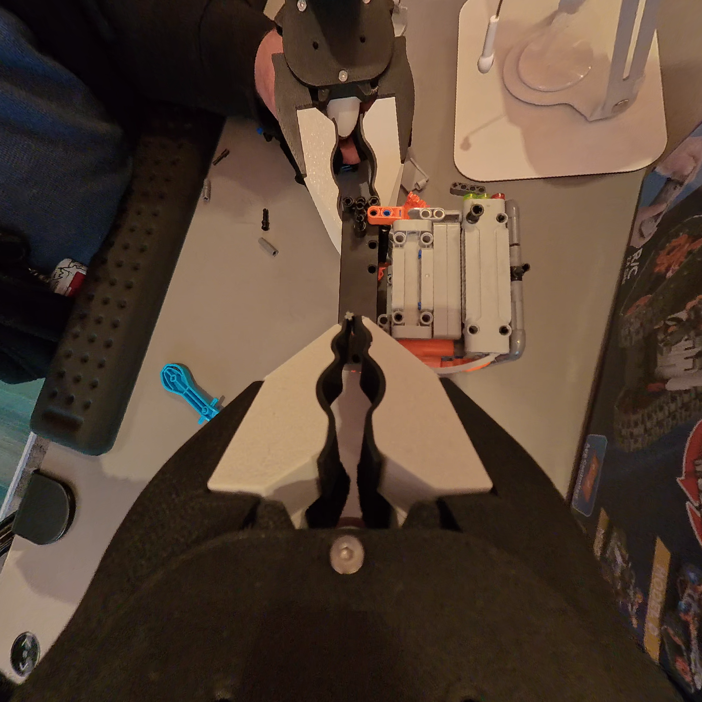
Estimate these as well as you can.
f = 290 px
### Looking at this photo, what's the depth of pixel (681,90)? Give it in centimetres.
25.7 cm.

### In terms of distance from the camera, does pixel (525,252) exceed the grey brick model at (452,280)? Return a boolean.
True

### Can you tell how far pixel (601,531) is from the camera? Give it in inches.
6.9 in.

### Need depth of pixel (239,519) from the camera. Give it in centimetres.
5.8 cm.

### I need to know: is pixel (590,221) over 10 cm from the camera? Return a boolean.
True

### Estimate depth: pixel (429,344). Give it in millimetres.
173 mm.

